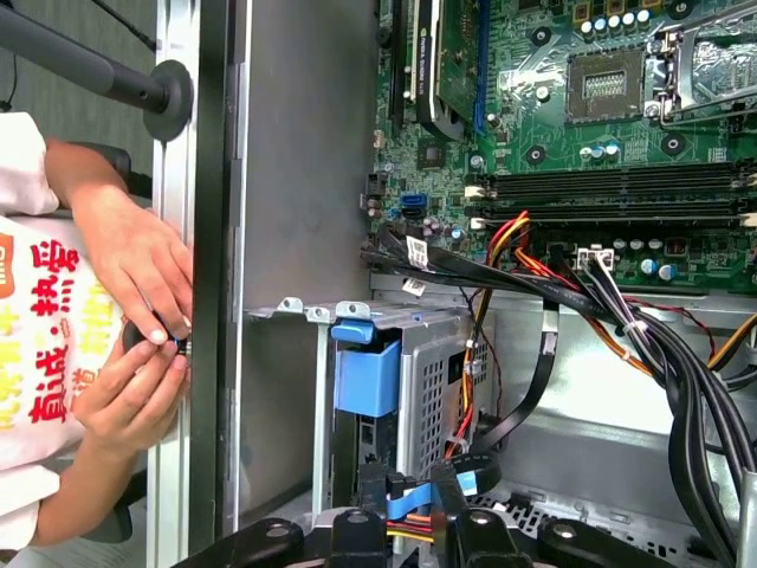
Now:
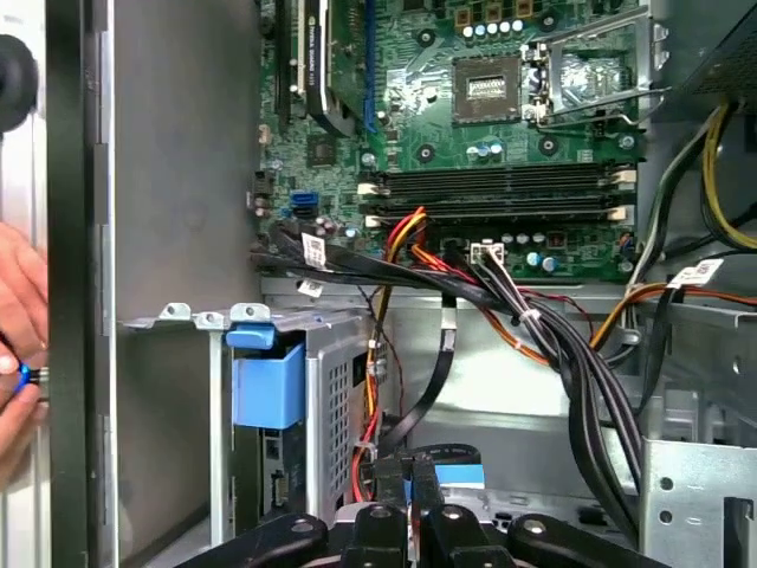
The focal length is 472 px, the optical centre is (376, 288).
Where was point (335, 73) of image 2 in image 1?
[444, 81]
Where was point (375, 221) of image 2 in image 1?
[480, 224]
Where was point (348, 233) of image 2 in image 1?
[454, 234]
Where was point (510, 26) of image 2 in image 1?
[634, 17]
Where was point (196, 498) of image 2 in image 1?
[305, 469]
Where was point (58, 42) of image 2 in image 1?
[207, 75]
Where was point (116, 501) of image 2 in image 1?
[238, 462]
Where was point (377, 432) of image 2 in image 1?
[472, 430]
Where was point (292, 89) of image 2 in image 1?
[405, 95]
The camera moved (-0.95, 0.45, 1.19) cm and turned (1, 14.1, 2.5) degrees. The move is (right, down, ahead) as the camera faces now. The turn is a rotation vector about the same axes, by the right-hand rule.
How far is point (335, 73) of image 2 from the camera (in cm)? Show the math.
In image 1: (444, 81)
Lens distortion: small
Without the rotation = (444, 81) rotated by (-1, -14.1, -2.5) degrees = (318, 91)
Disparity in y = 91 - 73 = 18 px
Pixels from centre = 91 - 288 = -197 px
Depth = (focal length · move down - pixels from centre · move ahead) / disparity = (472 · 0.45 - (-197) · 1.19) / 18 = (212.4 - (-234.43)) / 18 = 446.83 / 18 = 24.8 cm
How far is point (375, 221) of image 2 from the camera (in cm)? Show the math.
In image 1: (480, 224)
Lens distortion: small
Without the rotation = (480, 224) rotated by (-1, -14.1, -2.5) degrees = (360, 232)
Disparity in x = 360 - 375 = -15 px
Pixels from centre = 360 - 376 = -16 px
Depth = (focal length · move right - pixels from centre · move ahead) / disparity = (472 · (-0.95) - (-16) · 1.19) / (-15) = (-448.4 - (-19.04)) / (-15) = -429.36 / (-15) = 28.6 cm
